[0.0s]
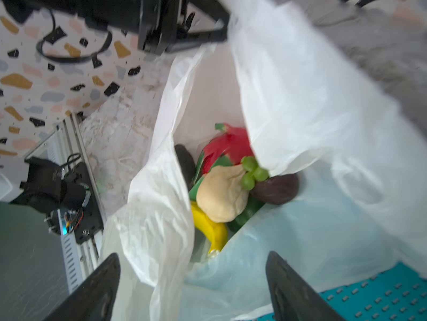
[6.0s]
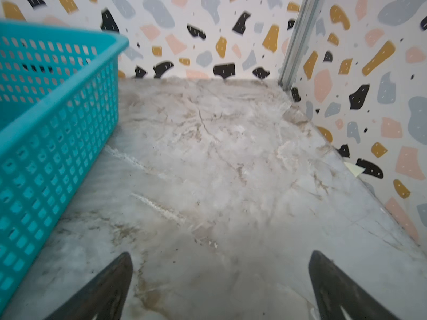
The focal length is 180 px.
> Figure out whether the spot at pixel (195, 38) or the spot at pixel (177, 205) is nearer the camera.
The spot at pixel (177, 205).
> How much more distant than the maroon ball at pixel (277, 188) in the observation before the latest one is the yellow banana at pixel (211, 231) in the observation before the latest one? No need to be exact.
4 cm.
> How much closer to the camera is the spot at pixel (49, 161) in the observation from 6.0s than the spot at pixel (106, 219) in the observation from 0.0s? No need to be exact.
24 cm.
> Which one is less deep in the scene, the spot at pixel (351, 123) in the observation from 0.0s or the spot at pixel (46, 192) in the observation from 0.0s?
The spot at pixel (351, 123) in the observation from 0.0s.
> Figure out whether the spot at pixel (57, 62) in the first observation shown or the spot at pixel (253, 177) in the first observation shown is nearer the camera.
The spot at pixel (253, 177) in the first observation shown.
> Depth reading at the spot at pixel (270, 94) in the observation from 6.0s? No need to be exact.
39 cm.
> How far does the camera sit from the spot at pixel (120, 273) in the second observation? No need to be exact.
9 cm.
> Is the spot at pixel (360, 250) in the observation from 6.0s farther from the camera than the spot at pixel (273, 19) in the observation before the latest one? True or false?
True.
